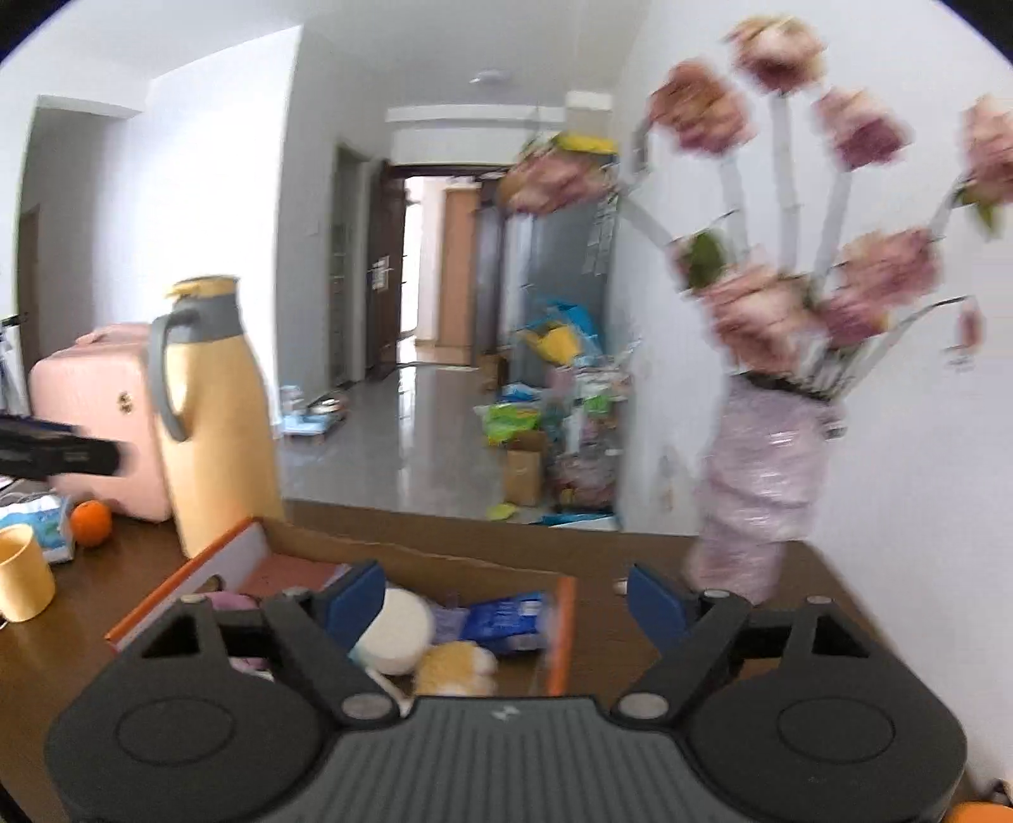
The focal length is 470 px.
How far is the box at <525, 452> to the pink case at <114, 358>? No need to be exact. The box at <525, 452> and the pink case at <114, 358> are 183 centimeters apart.
